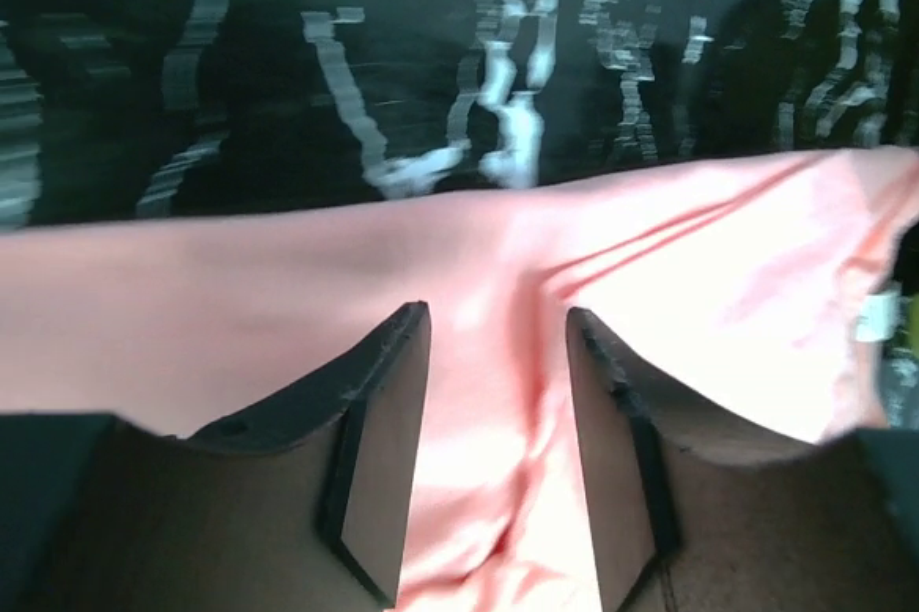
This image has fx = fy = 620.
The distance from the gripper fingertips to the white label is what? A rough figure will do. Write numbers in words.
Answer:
twenty-six centimetres
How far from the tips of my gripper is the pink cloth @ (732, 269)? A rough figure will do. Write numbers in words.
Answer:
thirteen centimetres
